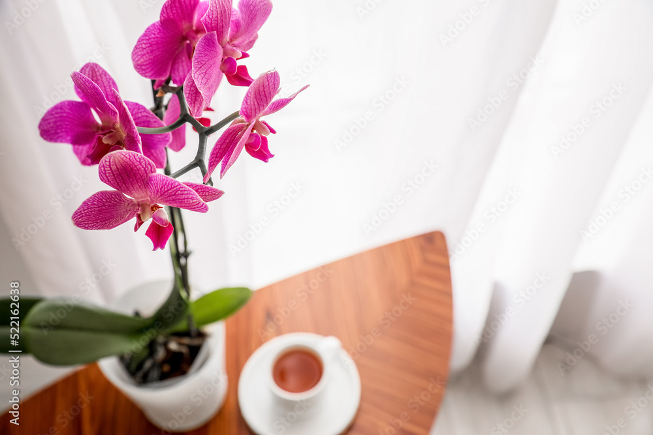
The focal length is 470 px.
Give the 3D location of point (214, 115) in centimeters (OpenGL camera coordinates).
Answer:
(-16, 15, -70)

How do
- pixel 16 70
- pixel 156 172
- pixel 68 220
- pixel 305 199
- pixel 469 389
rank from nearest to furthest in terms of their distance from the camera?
pixel 156 172, pixel 16 70, pixel 68 220, pixel 305 199, pixel 469 389

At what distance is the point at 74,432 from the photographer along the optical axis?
0.68m

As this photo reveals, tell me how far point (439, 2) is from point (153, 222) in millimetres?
532

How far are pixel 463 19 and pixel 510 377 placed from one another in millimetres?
913

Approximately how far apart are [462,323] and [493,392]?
1.02ft

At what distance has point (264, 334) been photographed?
79 centimetres

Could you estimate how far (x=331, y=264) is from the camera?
2.85 ft

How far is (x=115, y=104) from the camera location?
14.4 inches

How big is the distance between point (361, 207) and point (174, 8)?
664 millimetres

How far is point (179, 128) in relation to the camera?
0.45 metres

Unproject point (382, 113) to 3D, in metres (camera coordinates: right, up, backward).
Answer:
(0.10, 0.19, -0.85)

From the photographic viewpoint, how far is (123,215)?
0.39m

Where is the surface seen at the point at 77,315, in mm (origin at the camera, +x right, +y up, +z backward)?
(-259, -102, -493)

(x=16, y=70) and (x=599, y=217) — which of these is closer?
(x=16, y=70)

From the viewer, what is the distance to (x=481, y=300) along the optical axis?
1066 mm

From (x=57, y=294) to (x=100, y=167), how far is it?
2.02 ft

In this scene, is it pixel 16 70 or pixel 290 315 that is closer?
pixel 16 70

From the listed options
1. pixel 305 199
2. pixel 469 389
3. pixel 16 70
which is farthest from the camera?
pixel 469 389

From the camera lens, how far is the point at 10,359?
829 millimetres

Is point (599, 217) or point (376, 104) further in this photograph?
point (599, 217)

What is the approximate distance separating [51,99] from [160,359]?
0.38 metres

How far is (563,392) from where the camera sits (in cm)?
132
